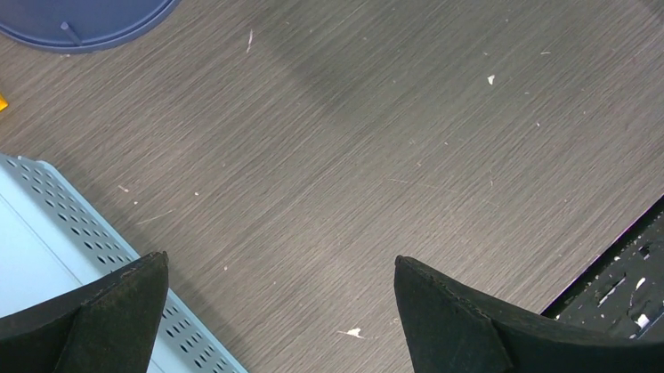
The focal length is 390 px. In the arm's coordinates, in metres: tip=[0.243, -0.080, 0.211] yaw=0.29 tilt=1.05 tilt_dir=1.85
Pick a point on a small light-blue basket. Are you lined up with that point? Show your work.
Small light-blue basket: at (12, 240)
Spot straight below the gripper: (280, 276)
Gap right in the image ~ -0.182 m
Gap up in the image ~ 0.020 m
Image right, in the arm's axes = (cos(yaw), sin(yaw)) = (cos(0.29), sin(0.29)) = (0.958, 0.286)
Image up, in the arm's axes = (-sin(yaw), cos(yaw)) = (-0.286, 0.958)
Move = gap right * image right + gap up * image up = -0.182 * (0.958, 0.286) + 0.020 * (-0.286, 0.958) = (-0.180, -0.033) m
Target = tip + move = (0.243, -0.080) + (-0.180, -0.033) = (0.063, -0.113) m
Length of the move = sqrt((-0.180)**2 + (-0.033)**2) = 0.183 m
Lined up (within 0.02 m)? 0.183 >= 0.02, so no
